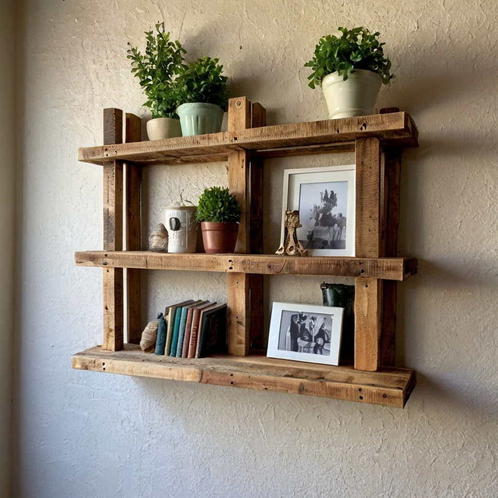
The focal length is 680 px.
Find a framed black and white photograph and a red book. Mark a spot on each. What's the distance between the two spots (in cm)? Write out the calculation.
Framed black and white photograph: at (322, 208), depth ~ 215.5 cm
Red book: at (195, 328), depth ~ 217.9 cm
Gap in the image plane ~ 55.6 cm
Depth gap = 217.9 - 215.5 = 2.4 cm
Total distance = sqrt(gap in the image plane**2 + depth gap**2) = sqrt(55.6**2 + 2.4**2) = 55.7 cm
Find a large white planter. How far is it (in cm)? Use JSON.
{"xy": [351, 93], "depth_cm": 198.1}
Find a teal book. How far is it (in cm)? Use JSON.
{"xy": [184, 327], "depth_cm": 220.4}
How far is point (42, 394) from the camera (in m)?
2.610
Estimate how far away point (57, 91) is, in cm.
257.6
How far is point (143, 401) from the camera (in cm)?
243.6
